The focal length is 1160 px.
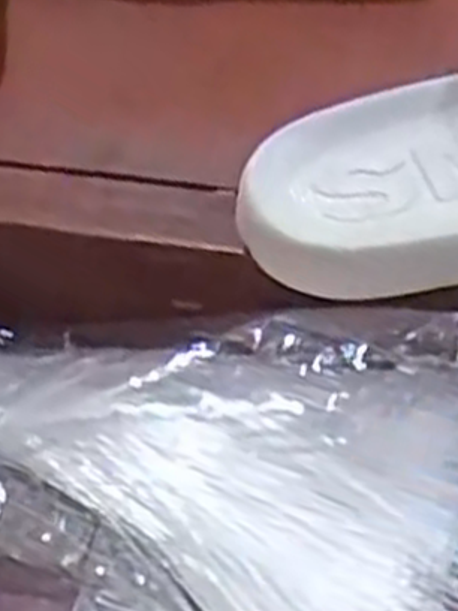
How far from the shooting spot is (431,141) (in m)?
0.425

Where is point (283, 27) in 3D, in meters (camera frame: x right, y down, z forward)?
(0.026, -0.132, 0.553)

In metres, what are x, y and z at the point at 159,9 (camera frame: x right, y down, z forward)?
(-0.033, -0.141, 0.558)

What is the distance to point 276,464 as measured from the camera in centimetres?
41.4

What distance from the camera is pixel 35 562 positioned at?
422 mm

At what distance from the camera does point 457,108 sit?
439 millimetres

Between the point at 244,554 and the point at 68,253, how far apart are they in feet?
0.453

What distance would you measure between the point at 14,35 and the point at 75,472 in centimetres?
23.2

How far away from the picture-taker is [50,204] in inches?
18.06

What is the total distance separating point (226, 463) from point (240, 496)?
14 millimetres

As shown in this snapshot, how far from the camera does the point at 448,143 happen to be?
0.424 meters

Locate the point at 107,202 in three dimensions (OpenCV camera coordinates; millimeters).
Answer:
(-47, -40, 455)

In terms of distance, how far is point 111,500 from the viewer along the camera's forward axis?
0.428m

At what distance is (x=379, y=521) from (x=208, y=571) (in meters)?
0.062

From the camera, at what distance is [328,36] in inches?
21.64

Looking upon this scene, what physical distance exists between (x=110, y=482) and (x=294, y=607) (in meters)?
0.086

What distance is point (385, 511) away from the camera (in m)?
0.400

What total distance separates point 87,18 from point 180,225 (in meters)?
0.175
